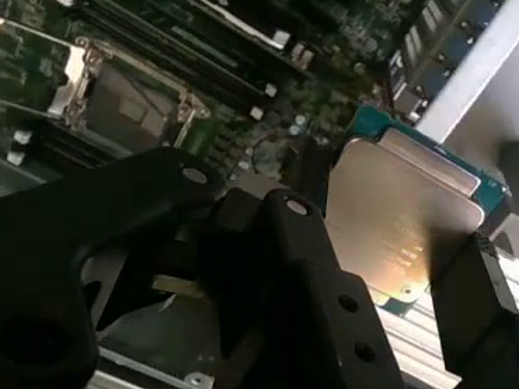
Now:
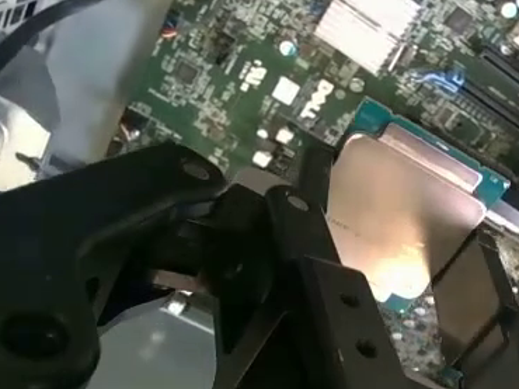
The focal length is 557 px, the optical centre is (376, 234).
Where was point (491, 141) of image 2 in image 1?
out of view
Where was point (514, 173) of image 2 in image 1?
[305, 19]
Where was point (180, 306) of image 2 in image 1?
[19, 159]
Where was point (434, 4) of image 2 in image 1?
out of view
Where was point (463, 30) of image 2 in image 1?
out of view
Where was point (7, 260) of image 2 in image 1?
on the gripper
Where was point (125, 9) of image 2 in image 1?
out of view
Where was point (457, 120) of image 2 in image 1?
out of view
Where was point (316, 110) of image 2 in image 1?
out of view
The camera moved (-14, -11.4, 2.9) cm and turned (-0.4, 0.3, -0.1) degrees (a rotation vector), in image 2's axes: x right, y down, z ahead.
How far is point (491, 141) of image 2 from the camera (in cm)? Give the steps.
In image 1: out of view, so can't triangulate
Estimated depth ≈ 34.6 cm
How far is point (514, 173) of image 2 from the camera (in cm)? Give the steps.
In image 1: (305, 19)
Lens distortion: small
With the camera's turn undone = (305, 19) rotated by (0.4, -0.3, 0.1) degrees = (302, 14)
Shift in x = 302 - 514 = -212 px
Pixels from centre = 302 - 376 = -74 px
Depth = (focal length * move right - pixels from centre * move ahead) / shift = (557 * (-14) - (-74) * 2.9) / (-212) = (-7798 - (-214.6)) / (-212) = -7583.4 / (-212) = 35.8 cm
